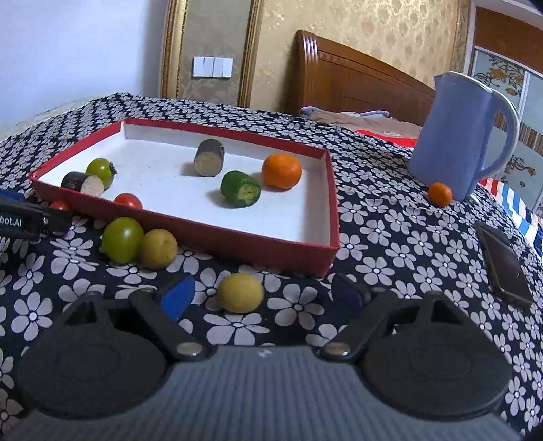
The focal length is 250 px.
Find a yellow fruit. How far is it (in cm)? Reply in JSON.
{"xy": [241, 292], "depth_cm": 14.2}
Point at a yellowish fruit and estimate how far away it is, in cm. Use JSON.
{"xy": [159, 248], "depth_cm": 16.3}
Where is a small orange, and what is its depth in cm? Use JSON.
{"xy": [439, 194], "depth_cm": 32.6}
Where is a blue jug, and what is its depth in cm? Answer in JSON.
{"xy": [457, 135], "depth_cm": 33.6}
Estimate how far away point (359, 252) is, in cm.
21.8
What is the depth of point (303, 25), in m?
1.029
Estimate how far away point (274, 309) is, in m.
0.157
